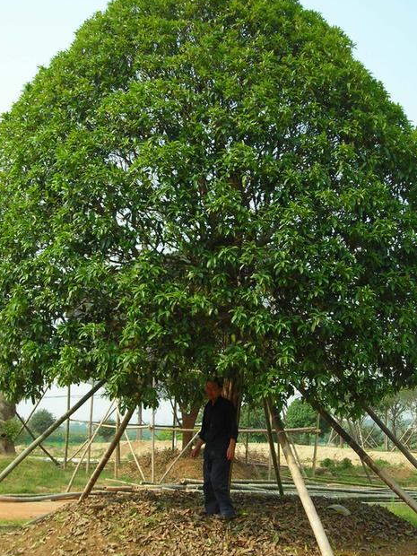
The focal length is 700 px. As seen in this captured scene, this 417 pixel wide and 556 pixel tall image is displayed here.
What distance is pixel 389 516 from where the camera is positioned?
10.4 metres

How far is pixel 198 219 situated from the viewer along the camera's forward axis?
883 centimetres

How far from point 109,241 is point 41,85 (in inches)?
130

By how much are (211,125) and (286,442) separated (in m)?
4.31

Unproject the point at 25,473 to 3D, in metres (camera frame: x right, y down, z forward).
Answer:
(-4.76, 5.11, 18.41)

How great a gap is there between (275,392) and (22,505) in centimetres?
758

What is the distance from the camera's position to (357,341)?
28.9 ft

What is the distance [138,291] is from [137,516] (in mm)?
3101

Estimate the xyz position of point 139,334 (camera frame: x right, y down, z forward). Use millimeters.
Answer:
(-839, 693, 8532)

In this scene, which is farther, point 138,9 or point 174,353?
point 138,9

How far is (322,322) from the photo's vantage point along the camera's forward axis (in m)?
8.43

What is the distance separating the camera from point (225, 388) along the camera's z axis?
1048 cm

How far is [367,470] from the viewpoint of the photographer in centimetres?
2176

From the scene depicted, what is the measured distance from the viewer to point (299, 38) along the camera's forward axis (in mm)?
9942

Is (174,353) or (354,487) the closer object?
(174,353)

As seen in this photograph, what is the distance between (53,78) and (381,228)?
5.39 meters

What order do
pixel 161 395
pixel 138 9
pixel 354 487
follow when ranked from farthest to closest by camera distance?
pixel 354 487 > pixel 161 395 > pixel 138 9

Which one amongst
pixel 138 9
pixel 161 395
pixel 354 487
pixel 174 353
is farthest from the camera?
pixel 354 487

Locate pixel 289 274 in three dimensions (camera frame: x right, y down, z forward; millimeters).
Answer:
(997, -39, 8560)

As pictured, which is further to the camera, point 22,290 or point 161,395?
point 161,395

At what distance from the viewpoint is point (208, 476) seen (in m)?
9.55

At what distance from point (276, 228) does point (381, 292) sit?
5.27 feet

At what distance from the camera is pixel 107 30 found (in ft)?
34.6
